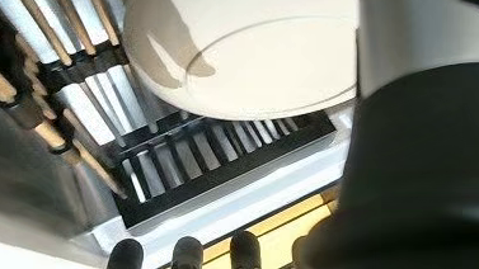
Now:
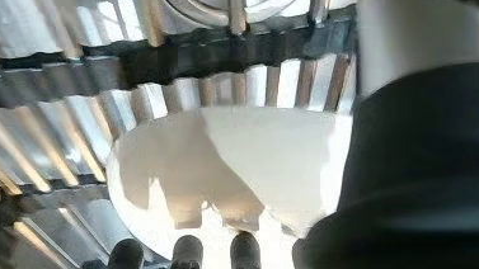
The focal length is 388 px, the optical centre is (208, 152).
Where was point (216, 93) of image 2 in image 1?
out of view
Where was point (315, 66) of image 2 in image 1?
out of view
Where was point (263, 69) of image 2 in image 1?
out of view
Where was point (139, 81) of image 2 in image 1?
out of view
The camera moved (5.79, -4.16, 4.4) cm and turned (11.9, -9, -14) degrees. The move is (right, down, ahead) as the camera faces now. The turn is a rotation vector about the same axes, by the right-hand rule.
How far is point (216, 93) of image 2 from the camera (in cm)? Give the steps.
In image 1: out of view, so can't triangulate
Estimated depth ≈ 19.0 cm
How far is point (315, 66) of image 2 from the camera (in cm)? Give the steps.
In image 1: out of view, so can't triangulate
Estimated depth ≈ 19.0 cm
